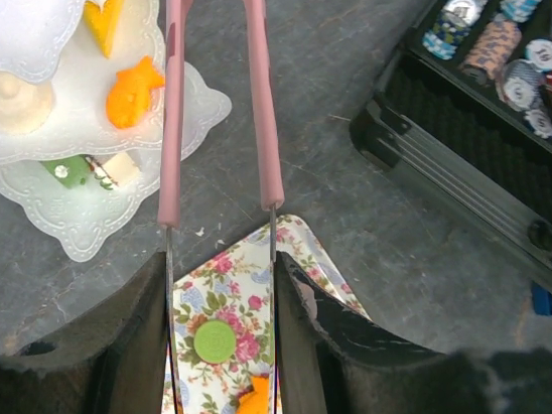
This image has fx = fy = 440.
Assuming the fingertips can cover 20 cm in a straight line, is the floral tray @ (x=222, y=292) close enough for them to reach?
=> nope
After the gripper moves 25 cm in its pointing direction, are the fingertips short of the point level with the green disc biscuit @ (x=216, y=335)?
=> nope
